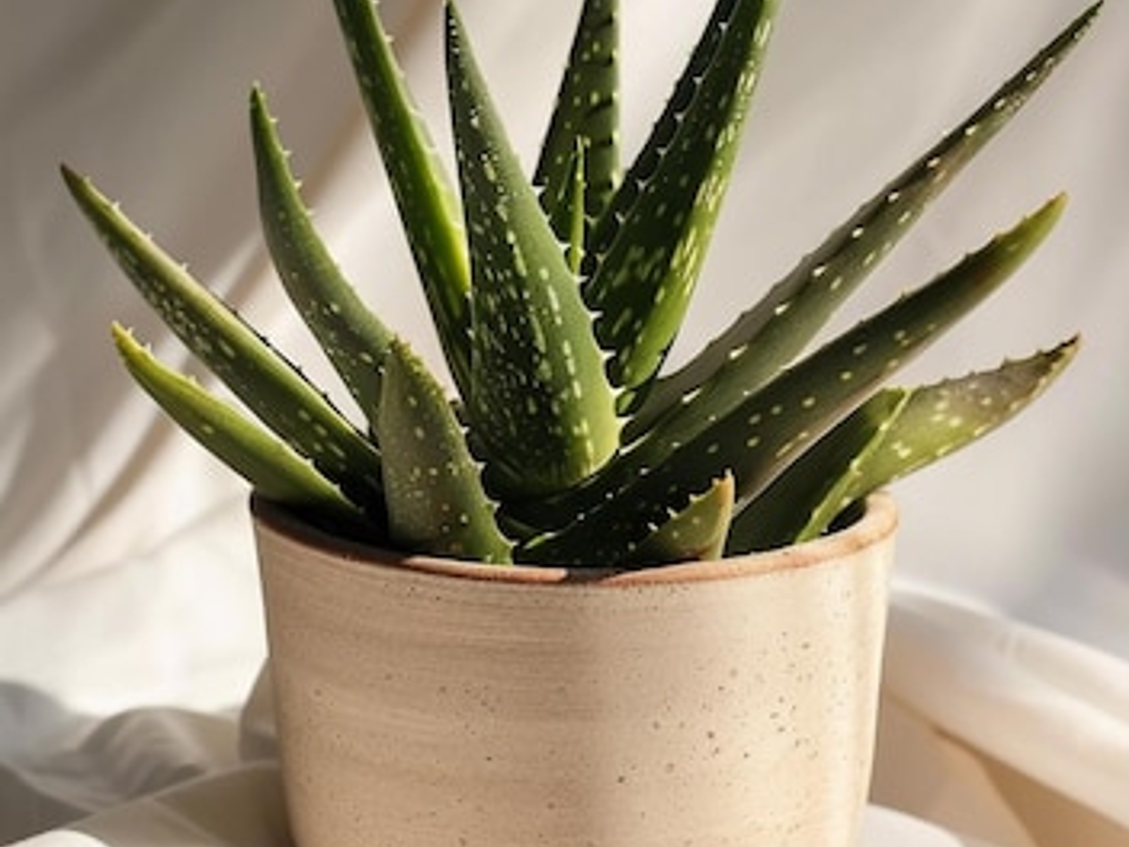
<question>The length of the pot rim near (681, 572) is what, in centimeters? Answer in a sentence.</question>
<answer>The physical length of the pot rim near (681, 572) comes to roughly 13.9cm.</answer>
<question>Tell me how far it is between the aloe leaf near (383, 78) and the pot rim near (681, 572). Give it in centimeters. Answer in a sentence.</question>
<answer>The pot rim near (681, 572) lies at a distance from the aloe leaf near (383, 78) of about 13.7cm.</answer>
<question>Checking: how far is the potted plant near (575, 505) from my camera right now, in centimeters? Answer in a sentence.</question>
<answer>The photo places the potted plant near (575, 505) at a depth of 91.7cm.</answer>
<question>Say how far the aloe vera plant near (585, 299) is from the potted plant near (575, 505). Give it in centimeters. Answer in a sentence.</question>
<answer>The aloe vera plant near (585, 299) and the potted plant near (575, 505) are 5.2cm apart.</answer>
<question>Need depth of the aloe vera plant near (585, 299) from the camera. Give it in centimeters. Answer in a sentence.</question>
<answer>Seen from the camera, the aloe vera plant near (585, 299) lies at a depth of 94.3cm.</answer>
